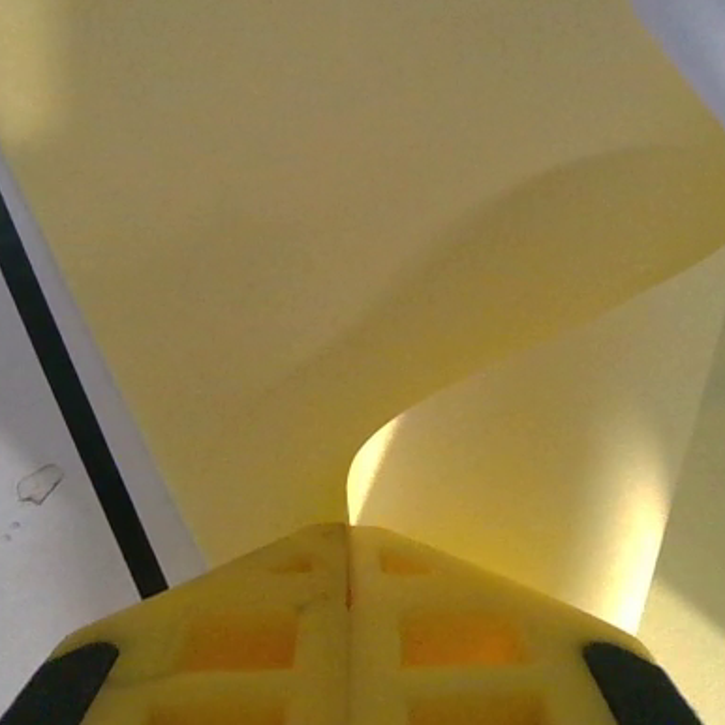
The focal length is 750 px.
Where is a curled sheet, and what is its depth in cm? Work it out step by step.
Position in the image: (367, 168)
Edge pixels: (85, 313), (647, 34)
Apparent size = √((647 - 85)² + (313 - 34)²) = 627 px
Physical size ≈ 9.9 cm
Depth = focal length × physical size / apparent size = 750 × 9.9 / 627 = 11.8 cm
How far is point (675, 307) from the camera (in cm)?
11.8
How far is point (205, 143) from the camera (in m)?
0.107
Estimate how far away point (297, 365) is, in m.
0.107
